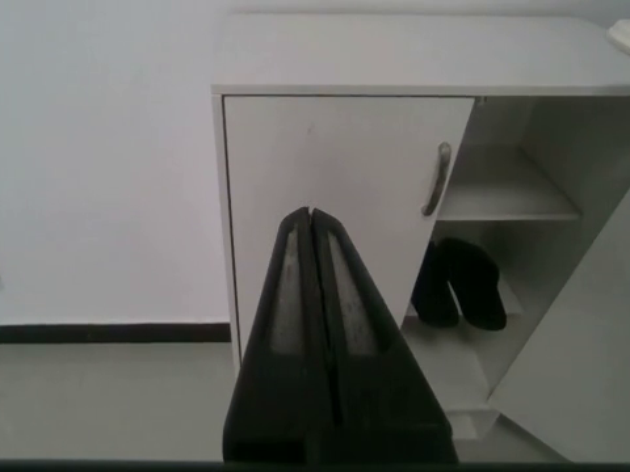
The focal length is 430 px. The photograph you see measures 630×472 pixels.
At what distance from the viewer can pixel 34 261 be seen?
0.839 metres

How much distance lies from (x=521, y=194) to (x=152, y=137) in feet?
1.902

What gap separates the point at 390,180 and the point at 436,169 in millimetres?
48

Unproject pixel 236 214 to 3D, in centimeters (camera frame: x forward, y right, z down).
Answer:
(46.4, -8.7, -2.3)

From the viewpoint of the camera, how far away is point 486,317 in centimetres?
73.5

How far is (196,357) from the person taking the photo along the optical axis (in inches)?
39.58

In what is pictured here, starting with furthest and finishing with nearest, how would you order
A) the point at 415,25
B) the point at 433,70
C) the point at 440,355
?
the point at 440,355 → the point at 415,25 → the point at 433,70

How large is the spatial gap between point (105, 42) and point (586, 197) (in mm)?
711

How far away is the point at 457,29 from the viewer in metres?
0.570

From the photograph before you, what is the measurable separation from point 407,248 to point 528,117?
0.388 meters

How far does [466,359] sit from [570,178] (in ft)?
1.426

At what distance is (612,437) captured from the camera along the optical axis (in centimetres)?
71.7

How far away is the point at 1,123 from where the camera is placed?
658mm

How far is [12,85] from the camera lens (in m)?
0.625

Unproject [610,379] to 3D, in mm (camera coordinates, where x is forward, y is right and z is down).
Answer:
(671, 431, 211)

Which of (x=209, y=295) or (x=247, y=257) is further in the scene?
(x=209, y=295)

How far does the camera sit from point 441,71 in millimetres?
439

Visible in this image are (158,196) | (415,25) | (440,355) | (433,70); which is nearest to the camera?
(433,70)

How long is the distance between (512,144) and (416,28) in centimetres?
32.4

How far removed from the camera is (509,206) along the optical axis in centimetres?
62.0

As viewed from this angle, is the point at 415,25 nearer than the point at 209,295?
Yes

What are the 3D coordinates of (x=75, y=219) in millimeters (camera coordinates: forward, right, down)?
(786, -461, -31)
